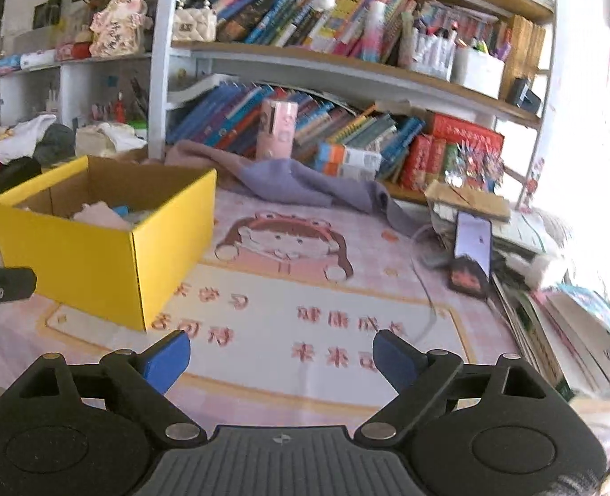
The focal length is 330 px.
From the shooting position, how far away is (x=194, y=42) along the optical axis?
0.641 metres

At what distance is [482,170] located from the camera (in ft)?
2.355

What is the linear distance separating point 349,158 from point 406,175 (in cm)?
16.7

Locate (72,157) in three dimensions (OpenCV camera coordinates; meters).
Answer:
(-0.554, -0.223, 0.639)

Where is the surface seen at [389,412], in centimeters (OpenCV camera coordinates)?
(1.9, 3.5, 6.3)

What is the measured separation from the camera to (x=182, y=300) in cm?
36.6

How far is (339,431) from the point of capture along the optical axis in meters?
0.056

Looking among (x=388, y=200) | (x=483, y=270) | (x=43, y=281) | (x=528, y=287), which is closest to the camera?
(x=43, y=281)

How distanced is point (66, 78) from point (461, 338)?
1.192m

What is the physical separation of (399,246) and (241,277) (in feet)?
1.020

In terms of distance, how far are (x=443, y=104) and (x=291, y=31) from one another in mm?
477

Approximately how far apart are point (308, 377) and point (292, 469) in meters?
0.272

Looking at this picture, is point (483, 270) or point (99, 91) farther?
point (99, 91)

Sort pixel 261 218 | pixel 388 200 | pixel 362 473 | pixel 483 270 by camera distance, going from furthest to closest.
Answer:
pixel 388 200 > pixel 261 218 > pixel 483 270 > pixel 362 473

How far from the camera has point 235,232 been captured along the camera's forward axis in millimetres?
535

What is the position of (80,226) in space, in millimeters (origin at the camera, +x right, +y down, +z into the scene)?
(-202, -21, 253)

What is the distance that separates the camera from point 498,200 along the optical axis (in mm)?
611

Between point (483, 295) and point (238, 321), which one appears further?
point (483, 295)

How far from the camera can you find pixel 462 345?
37.8 centimetres

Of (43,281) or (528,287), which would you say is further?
(528,287)

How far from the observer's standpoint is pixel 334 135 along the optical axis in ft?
2.507

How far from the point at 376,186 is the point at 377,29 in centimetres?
36.5

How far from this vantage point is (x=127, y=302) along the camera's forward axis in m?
0.290
